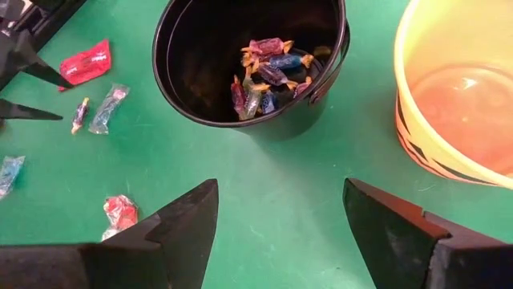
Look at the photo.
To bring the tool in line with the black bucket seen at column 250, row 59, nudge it left.
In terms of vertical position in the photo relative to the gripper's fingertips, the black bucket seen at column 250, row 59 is further up.
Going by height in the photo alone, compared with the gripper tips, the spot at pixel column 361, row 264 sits lower.
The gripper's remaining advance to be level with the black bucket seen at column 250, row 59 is 8.4 inches.
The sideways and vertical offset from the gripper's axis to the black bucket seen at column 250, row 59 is 0.9 inches left and 1.7 inches up.
